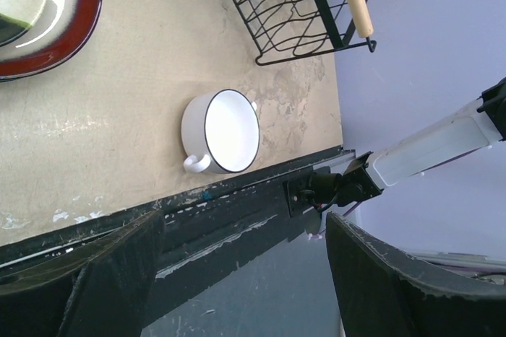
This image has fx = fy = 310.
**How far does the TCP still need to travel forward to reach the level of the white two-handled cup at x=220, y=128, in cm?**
Counting only the direction the gripper points, the white two-handled cup at x=220, y=128 is ahead of the jaw tips by 24.8 cm.

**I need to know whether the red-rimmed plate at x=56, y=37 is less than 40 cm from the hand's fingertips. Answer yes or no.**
yes

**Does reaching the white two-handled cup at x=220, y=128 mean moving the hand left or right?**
In this image, the white two-handled cup at x=220, y=128 sits on the gripper's left.

